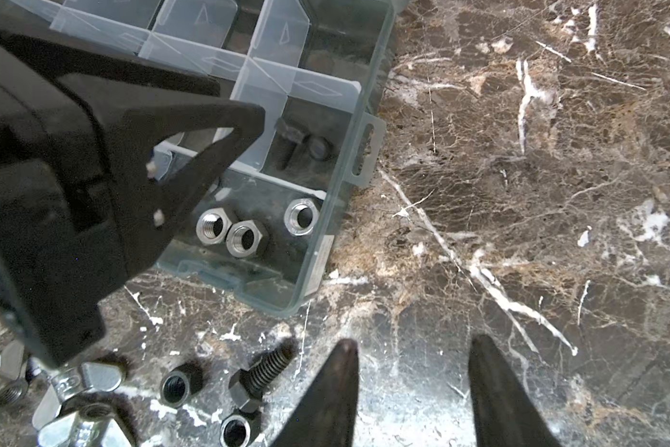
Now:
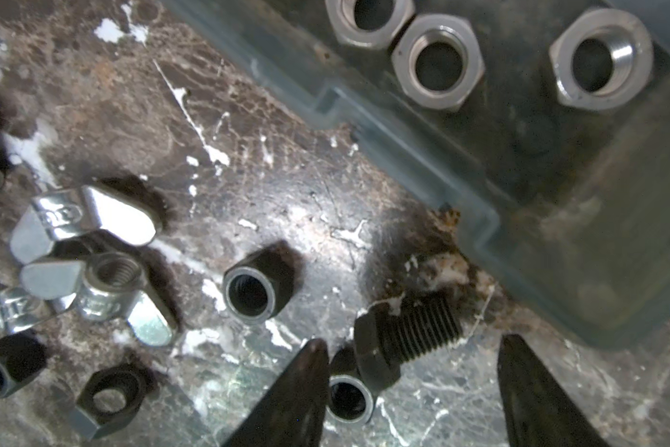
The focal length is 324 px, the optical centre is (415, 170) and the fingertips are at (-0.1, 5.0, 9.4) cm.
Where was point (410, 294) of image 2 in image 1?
[264, 356]
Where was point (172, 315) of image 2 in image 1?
[131, 435]
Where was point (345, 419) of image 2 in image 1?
out of view
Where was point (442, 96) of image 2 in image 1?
[247, 251]
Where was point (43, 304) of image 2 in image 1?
out of view
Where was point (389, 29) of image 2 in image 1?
[222, 233]
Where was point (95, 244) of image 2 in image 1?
[85, 398]
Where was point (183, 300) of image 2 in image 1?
[138, 422]
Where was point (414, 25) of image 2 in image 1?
[231, 229]
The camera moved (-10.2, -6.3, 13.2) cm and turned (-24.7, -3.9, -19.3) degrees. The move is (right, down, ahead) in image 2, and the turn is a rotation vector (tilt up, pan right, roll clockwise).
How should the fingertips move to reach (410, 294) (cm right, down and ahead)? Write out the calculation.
Same point in image 1: (264, 356)
Lens distortion: small
With the camera's turn undone = (264, 356) rotated by (24.7, 3.9, 19.3) degrees = (279, 152)
Parallax in y = 152 - 294 = -142 px
Pixels from centre = 152 - 170 = -18 px
Depth = (focal length * move down - pixels from centre * move ahead) / parallax = (324 * (-6.3) - (-18) * 13.2) / (-142) = (-2041.2 - (-237.6)) / (-142) = -1803.6 / (-142) = 12.7 cm
Right of the camera ≈ -0.2 cm
Down from the camera ≈ 4.6 cm
Offset = (right, down, depth) - fingertips = (-0.2, 4.6, 12.7) - (-0.1, 5.0, 9.4) = (-0.1, -0.4, 3.3) cm
If I closed now, would that point be between the fingertips? no
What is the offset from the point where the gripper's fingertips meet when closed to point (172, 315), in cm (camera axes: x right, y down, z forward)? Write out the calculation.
Same point in image 1: (131, 435)
Lens distortion: small, but non-square pixels can throw off triangulation
Depth by eye ≈ 13.1 cm
Right of the camera ≈ -9.9 cm
Down from the camera ≈ 5.5 cm
Offset = (right, down, depth) - fingertips = (-9.9, 5.5, 13.1) - (-0.1, 5.0, 9.4) = (-9.8, 0.5, 3.7) cm
If I closed now, would that point be between the fingertips? no
